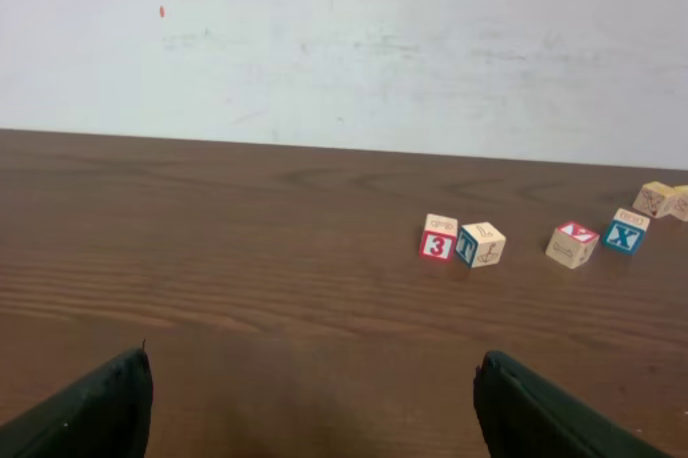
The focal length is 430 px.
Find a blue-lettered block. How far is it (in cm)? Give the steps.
Position in the image: (627, 229)
Edge pixels: (619, 251), (632, 213)
Span in pixels = √((632 − 619)² + (251 − 213)²) = 40 px
Actual span ≈ 4.0 cm
Distance from the camera = focal length × actual span / span in pixels = 430 × 4.0 / 40 = 43.0 cm
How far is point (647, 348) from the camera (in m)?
0.327
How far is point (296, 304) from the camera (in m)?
0.350
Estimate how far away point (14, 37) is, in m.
0.546
